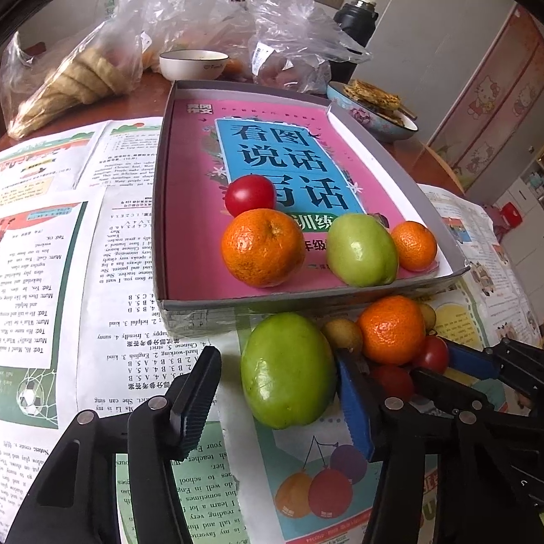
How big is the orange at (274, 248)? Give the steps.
Real span ~ 4.1 cm
Edges: (221, 248), (305, 248)
Span in pixels = 305 - 221 = 84 px
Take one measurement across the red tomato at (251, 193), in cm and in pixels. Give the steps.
Real span ~ 3.1 cm
Edges: (224, 199), (274, 188)
Span in pixels = sqrt((274 - 224)**2 + (199 - 188)**2) = 51 px
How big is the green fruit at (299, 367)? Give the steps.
Real span ~ 4.0 cm
Edges: (241, 378), (333, 361)
Span in pixels = sqrt((333 - 241)**2 + (378 - 361)**2) = 94 px
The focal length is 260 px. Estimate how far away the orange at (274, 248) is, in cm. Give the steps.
Distance = focal length * real span / span in pixels = 260 * 4.1 / 84 = 12.7 cm
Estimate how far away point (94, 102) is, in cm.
23.2
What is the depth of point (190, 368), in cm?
11.8
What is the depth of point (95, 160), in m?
0.17
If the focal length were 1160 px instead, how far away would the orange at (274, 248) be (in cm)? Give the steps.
Distance = focal length * real span / span in pixels = 1160 * 4.1 / 84 = 56.6 cm
